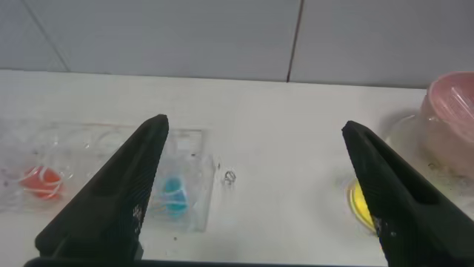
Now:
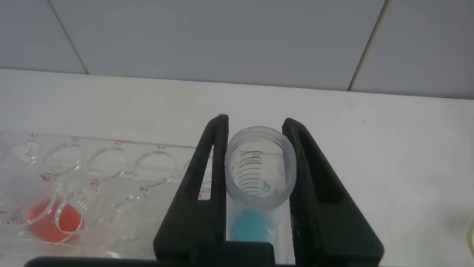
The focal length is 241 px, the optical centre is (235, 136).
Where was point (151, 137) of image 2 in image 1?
[119, 121]
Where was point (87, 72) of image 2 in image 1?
[68, 68]
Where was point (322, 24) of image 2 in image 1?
[254, 27]
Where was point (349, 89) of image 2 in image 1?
[287, 80]
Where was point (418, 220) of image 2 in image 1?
[315, 179]
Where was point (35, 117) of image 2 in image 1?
[25, 107]
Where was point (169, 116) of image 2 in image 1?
[136, 104]
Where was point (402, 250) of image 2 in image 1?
[297, 199]
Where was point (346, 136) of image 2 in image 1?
[276, 118]
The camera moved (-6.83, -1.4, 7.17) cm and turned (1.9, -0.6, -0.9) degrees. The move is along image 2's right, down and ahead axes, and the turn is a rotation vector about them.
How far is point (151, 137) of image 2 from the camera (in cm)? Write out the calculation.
In image 1: (119, 121)
Lens distortion: small
Without the rotation = (119, 121) rotated by (-1.9, 0.6, 0.9) degrees = (122, 127)
Parallax in x = 122 - 151 = -29 px
Pixels from centre = 122 - 235 = -113 px
Depth = (focal length * move right - pixels from centre * move ahead) / parallax = (241 * (-6.83) - (-113) * 7.17) / (-29) = (-1646.03 - (-810.21)) / (-29) = -835.82 / (-29) = 28.8 cm
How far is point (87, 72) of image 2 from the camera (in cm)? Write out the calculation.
In image 1: (68, 68)
Lens distortion: small
Without the rotation = (68, 68) rotated by (-1.9, 0.6, 0.9) degrees = (74, 74)
Parallax in x = 74 - 87 = -13 px
Pixels from centre = 74 - 235 = -161 px
Depth = (focal length * move right - pixels from centre * move ahead) / parallax = (241 * (-6.83) - (-161) * 7.17) / (-13) = (-1646.03 - (-1154.37)) / (-13) = -491.66 / (-13) = 37.8 cm
